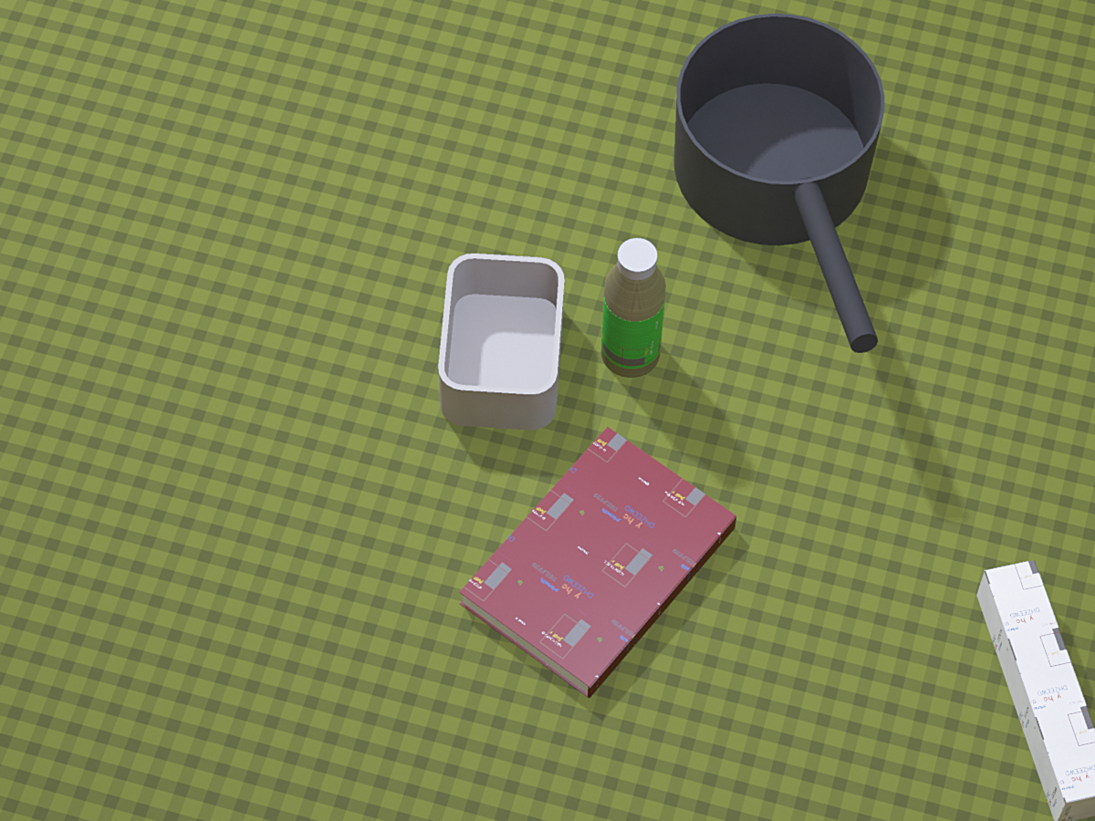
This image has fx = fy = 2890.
Operator: Distance, the pot located at (x=782, y=141) to the bin located at (x=501, y=341)? [meters] Roughly is fine. Use a full sentence.
Robot: The segment joining the pot located at (x=782, y=141) and the bin located at (x=501, y=341) has a length of 0.3 metres.
Operator: How far away does the book located at (x=598, y=561) sit from the point where this was shot? [meters] Roughly is fine. Use a full sentence.
Robot: From where the picture was taken, the book located at (x=598, y=561) is about 2.2 metres away.
Operator: What depth does the camera see the bottle located at (x=633, y=311) at? [meters] Roughly is fine. Use a full sentence.
Robot: The picture puts the bottle located at (x=633, y=311) at a depth of 2.2 metres.
